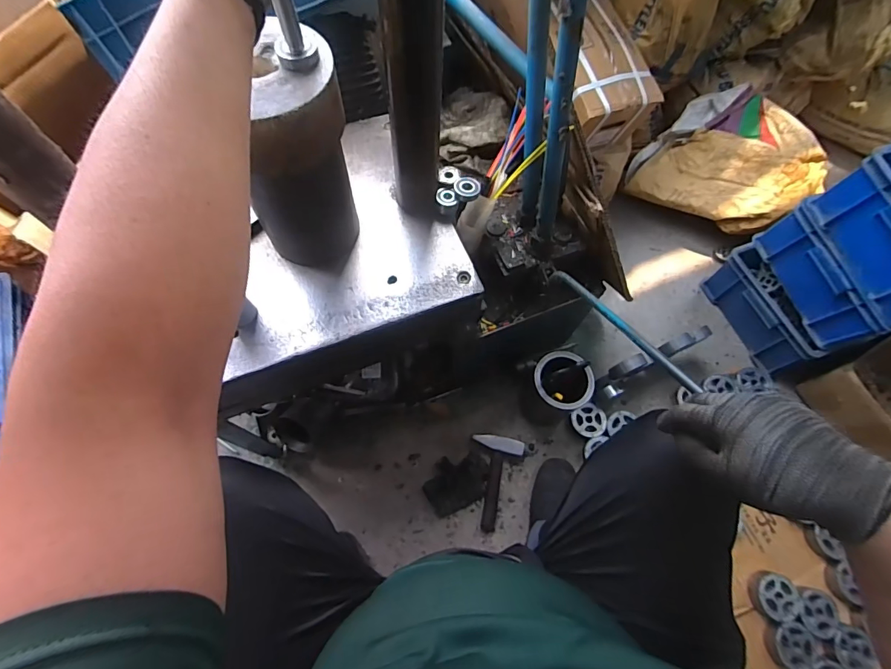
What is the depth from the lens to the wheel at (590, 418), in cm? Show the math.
Edge pixels: (569, 420), (607, 420)
Actual span across the line of sight ≈ 8.6 cm
Apparent span = 607 - 569 = 38 px
Focal length ≈ 430 px
Depth = focal length · actual span / apparent span = 430 · 8.6 / 38 = 97.3 cm
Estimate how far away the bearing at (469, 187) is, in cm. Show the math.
Edge pixels: (453, 189), (481, 189)
Actual span across the line of sight ≈ 4.2 cm
Apparent span = 481 - 453 = 28 px
Depth = focal length · actual span / apparent span = 430 · 4.2 / 28 = 64.5 cm
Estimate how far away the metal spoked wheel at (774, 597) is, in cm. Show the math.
Edge pixels: (774, 572), (774, 623)
Actual span across the line of sight ≈ 9.4 cm
Apparent span = 623 - 572 = 51 px
Depth = focal length · actual span / apparent span = 430 · 9.4 / 51 = 79.3 cm
